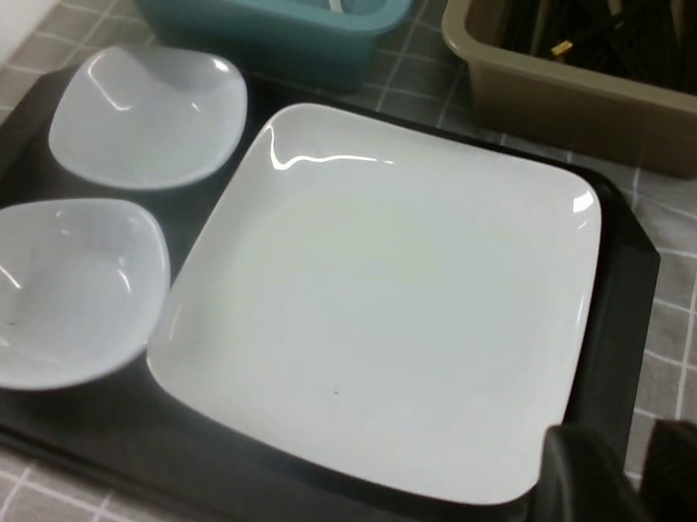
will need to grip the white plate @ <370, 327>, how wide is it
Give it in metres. 0.242 metres
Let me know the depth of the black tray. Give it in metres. 0.395 metres
